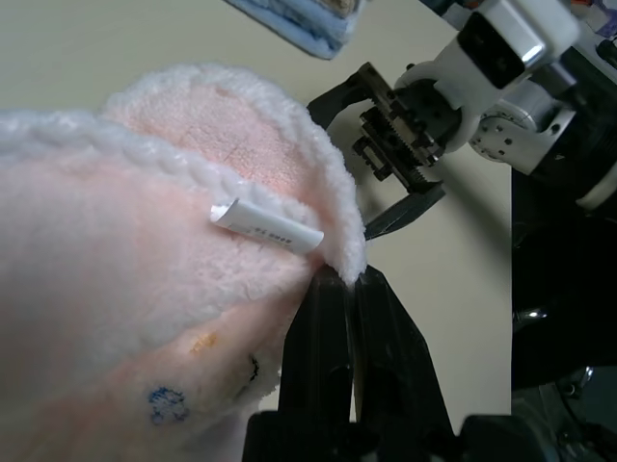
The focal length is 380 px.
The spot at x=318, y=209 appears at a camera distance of 12.2 centimetres.
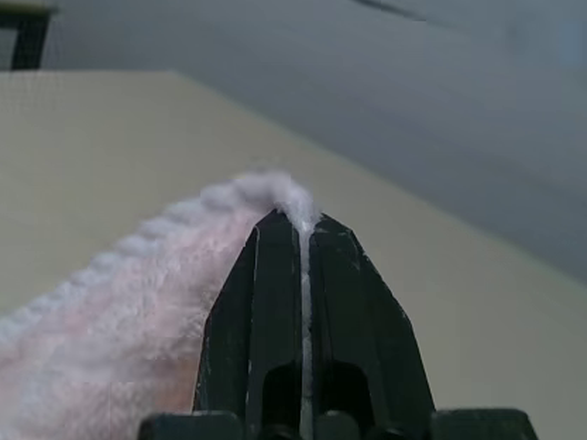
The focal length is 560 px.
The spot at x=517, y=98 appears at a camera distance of 122.6 centimetres.
